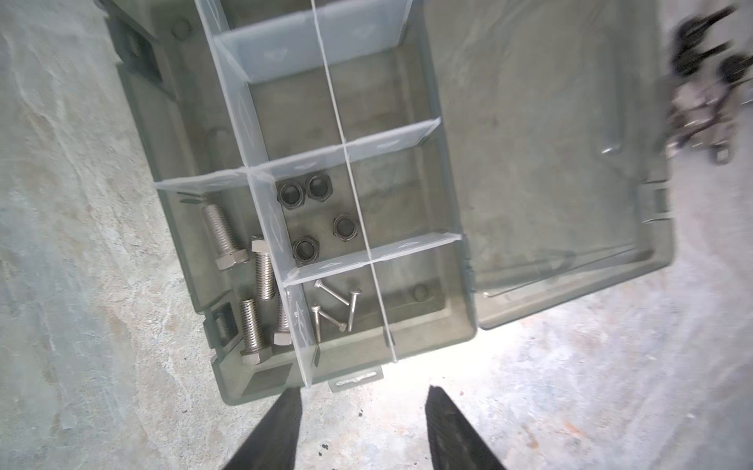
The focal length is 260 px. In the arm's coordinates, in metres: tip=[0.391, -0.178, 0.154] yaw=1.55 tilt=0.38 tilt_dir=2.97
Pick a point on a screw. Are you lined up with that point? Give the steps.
Screw: at (354, 292)
Going straight down, the gripper lands at: (355, 293)
Gap right in the picture ≈ -0.001 m
Gap up in the picture ≈ 0.001 m
Picture right, in the arm's axes = (cos(yaw), sin(yaw)) = (cos(1.55), sin(1.55)) = (0.021, 1.000)
Picture up, in the arm's axes = (-sin(yaw), cos(yaw)) = (-1.000, 0.021)
Move = gap right * picture right + gap up * picture up = -0.001 * (0.021, 1.000) + 0.001 * (-1.000, 0.021) = (-0.001, -0.001) m
Target = tip + move = (0.391, -0.178) + (-0.001, -0.001) = (0.390, -0.179) m
Length of the move = sqrt((-0.001)^2 + (-0.001)^2) = 0.001 m
Lined up (within 0.02 m)? 0.001 < 0.02, so yes
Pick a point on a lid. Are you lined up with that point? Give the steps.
Lid: at (547, 71)
Going straight down, the gripper lands at: (355, 293)
Gap right in the picture ≈ 0.162 m
Gap up in the picture ≈ 0.176 m
Picture right, in the arm's axes = (cos(yaw), sin(yaw)) = (cos(1.55), sin(1.55)) = (0.021, 1.000)
Picture up, in the arm's axes = (-sin(yaw), cos(yaw)) = (-1.000, 0.021)
Move = gap right * picture right + gap up * picture up = 0.162 * (0.021, 1.000) + 0.176 * (-1.000, 0.021) = (-0.173, 0.166) m
Target = tip + move = (0.391, -0.178) + (-0.173, 0.166) = (0.218, -0.012) m
Length of the move = sqrt((-0.173)^2 + 0.166^2) = 0.240 m
Lined up (within 0.02 m)? 0.240 >= 0.02, so no
